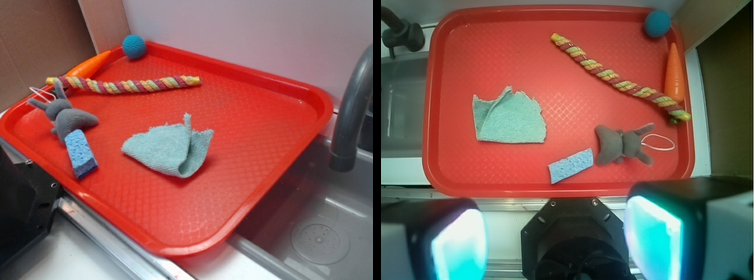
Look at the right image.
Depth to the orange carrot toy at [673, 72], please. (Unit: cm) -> 28.6 cm
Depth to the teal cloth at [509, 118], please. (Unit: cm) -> 28.0 cm
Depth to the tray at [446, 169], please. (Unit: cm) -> 28.9 cm
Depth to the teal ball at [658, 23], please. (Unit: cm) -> 28.6 cm
